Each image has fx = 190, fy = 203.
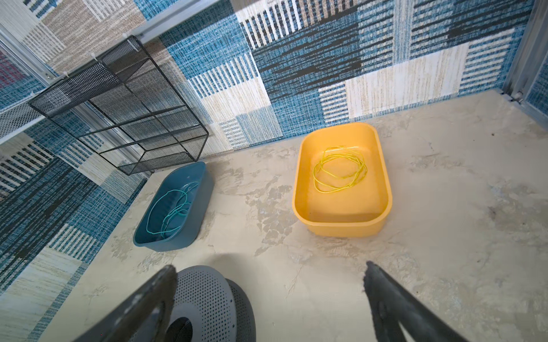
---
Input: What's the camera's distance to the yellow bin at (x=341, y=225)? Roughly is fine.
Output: 30 cm
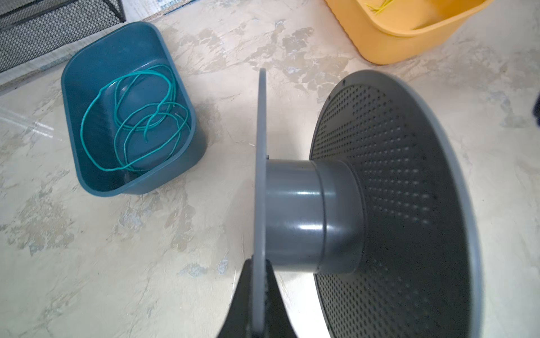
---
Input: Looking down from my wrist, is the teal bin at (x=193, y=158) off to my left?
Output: Yep
